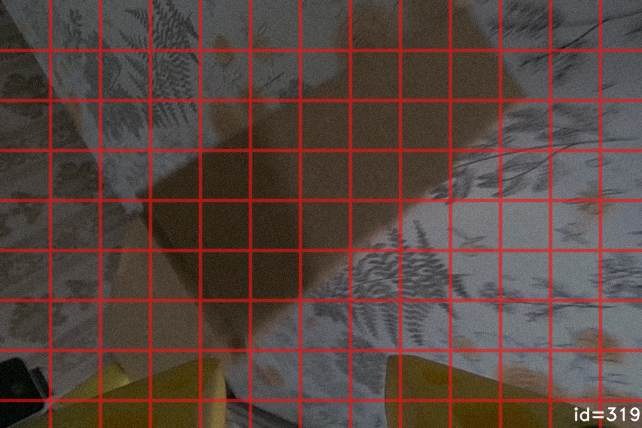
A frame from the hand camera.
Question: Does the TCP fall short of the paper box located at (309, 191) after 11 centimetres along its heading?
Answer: no

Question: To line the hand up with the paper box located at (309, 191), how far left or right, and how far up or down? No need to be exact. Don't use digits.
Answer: right zero centimetres and up two centimetres

